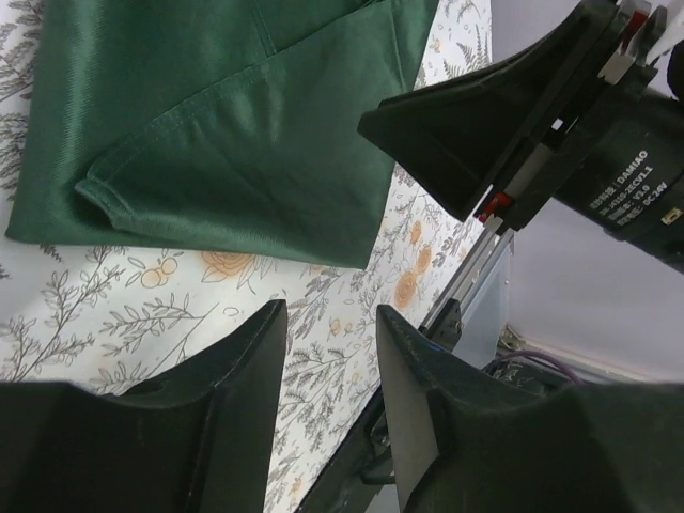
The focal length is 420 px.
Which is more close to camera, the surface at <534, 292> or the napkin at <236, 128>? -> the napkin at <236, 128>
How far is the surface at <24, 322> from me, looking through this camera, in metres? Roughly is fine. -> 0.16 metres or so.
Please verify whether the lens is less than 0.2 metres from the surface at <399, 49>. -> no
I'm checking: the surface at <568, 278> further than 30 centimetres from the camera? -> yes
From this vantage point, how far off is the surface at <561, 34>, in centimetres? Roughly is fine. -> That's 15 centimetres.
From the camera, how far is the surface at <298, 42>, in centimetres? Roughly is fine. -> I'd estimate 23 centimetres.
